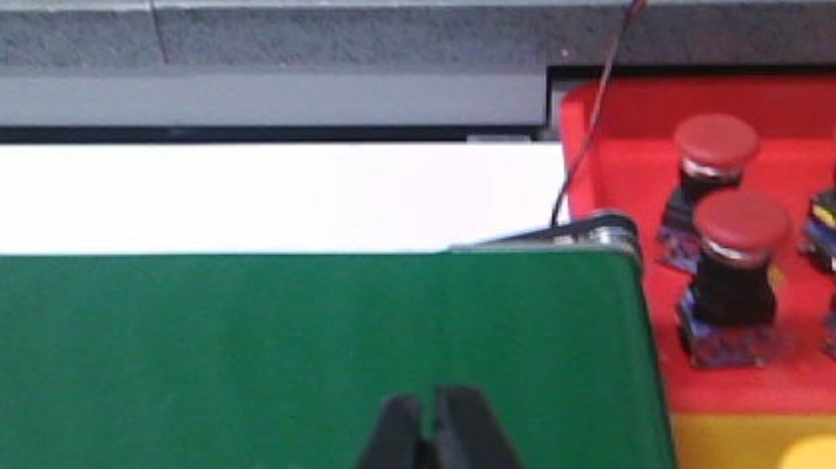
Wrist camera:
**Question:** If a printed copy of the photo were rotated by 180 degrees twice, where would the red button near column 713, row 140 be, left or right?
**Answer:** right

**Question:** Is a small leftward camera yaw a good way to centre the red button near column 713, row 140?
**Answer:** no

